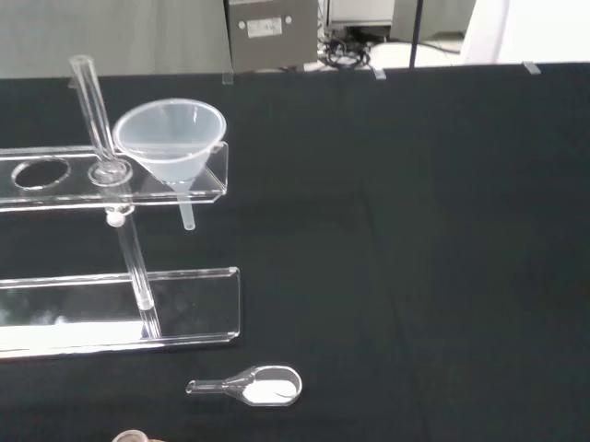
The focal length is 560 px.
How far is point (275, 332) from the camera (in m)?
0.583
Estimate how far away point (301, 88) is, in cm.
97.2
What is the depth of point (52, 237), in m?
0.684
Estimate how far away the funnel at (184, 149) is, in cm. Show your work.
Actual size: about 7.3 cm
Opposite edges: (154, 175), (223, 118)
Size in pixels = sqrt((223 - 154)^2 + (175 - 118)^2) = 89 px
Depth = focal length * actual size / size in pixels = 560 * 7.3 / 89 = 45.9 cm
